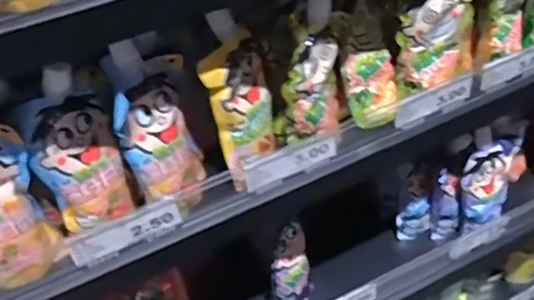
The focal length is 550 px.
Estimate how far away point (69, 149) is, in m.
0.421
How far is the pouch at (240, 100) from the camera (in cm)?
47.7
